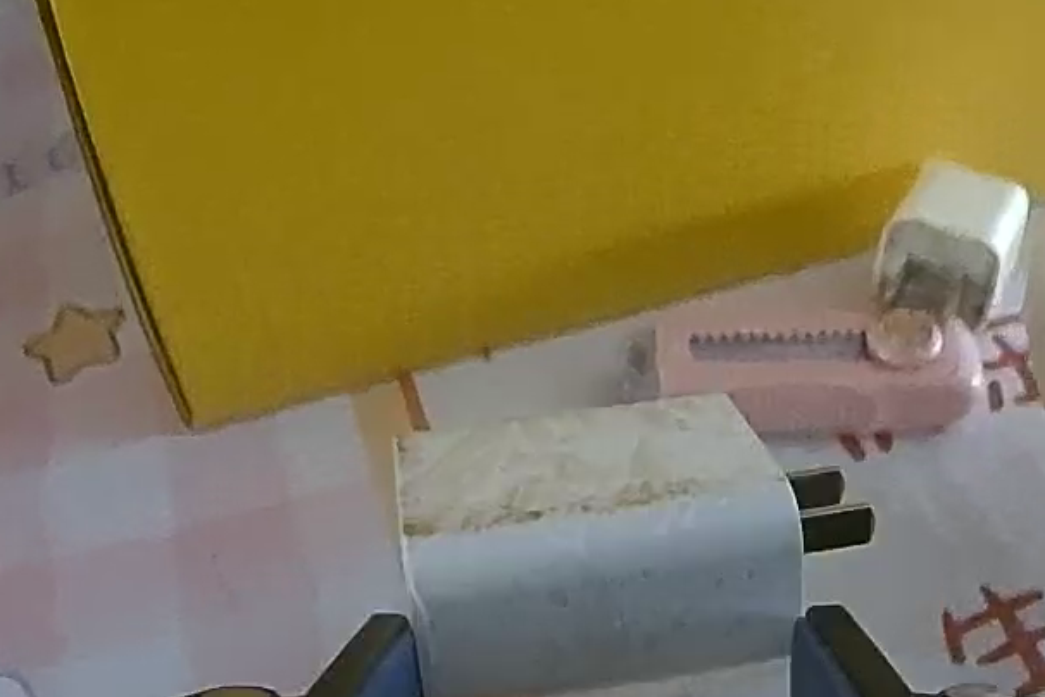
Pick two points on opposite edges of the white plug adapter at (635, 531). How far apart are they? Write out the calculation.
Physical span ~ 3.5 cm
Edges: (618, 408), (656, 678)
Span in pixels = sqrt((656 - 618)**2 + (678 - 408)**2) = 273 px
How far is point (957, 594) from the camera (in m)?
0.235
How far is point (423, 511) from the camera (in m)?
0.150
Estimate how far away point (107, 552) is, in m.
0.245
